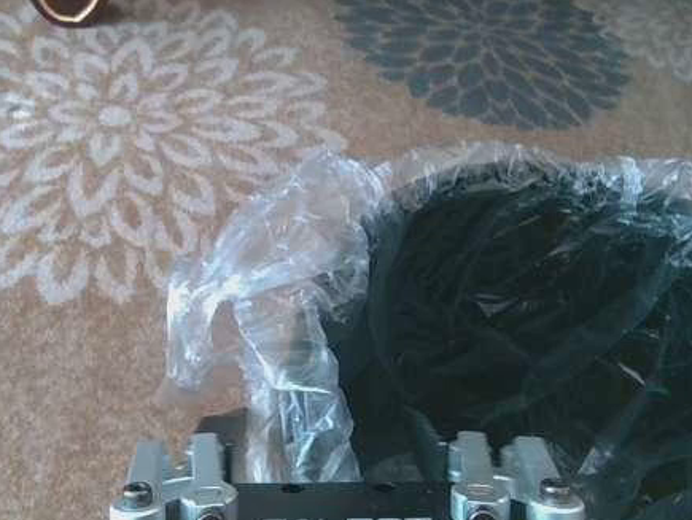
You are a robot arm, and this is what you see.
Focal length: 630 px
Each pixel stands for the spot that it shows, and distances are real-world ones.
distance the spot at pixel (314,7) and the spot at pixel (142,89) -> approximately 264 mm
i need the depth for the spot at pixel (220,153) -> approximately 598 mm
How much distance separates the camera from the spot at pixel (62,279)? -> approximately 479 mm
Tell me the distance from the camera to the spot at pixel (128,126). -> approximately 597 mm
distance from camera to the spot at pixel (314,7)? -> approximately 783 mm
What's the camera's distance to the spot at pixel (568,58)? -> approximately 815 mm
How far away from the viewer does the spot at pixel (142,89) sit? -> approximately 633 mm
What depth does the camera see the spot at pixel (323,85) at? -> approximately 691 mm
